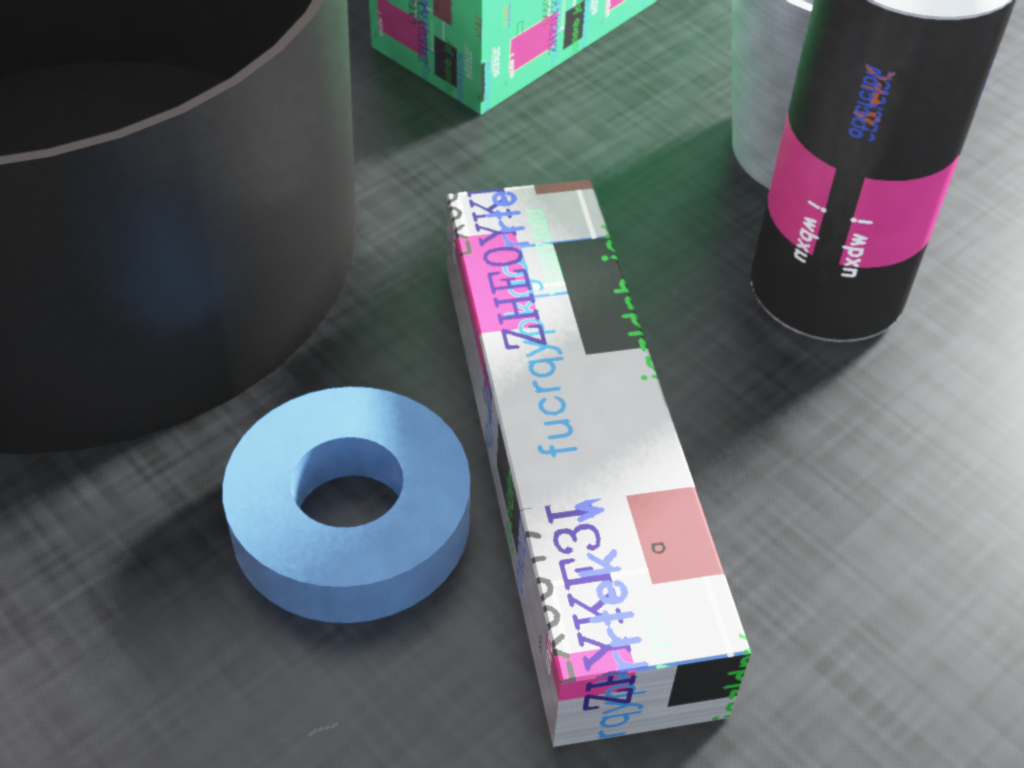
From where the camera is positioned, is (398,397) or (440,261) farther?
(440,261)

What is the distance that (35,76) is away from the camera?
0.526 m

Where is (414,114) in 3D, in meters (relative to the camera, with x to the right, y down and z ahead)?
(-0.038, -0.104, 0.524)

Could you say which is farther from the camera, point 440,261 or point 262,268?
point 440,261

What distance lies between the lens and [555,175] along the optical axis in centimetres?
50.4

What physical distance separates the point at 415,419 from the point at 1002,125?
27.8 cm

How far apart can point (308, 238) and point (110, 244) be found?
0.246 feet

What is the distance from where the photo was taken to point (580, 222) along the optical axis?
0.435 m

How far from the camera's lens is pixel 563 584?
1.139 feet

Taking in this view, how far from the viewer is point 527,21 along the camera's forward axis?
0.513m

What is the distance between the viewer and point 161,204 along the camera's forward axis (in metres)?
0.357

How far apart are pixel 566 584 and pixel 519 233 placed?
0.130 meters

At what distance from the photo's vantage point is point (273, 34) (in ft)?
1.626

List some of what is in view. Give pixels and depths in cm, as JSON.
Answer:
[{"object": "box", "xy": [588, 471], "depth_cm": 37.1}]

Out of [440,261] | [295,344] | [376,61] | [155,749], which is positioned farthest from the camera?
[376,61]

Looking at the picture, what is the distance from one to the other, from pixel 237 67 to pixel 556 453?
0.235 meters

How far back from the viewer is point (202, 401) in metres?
0.422

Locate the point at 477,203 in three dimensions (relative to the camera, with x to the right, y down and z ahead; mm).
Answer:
(-11, -58, 439)
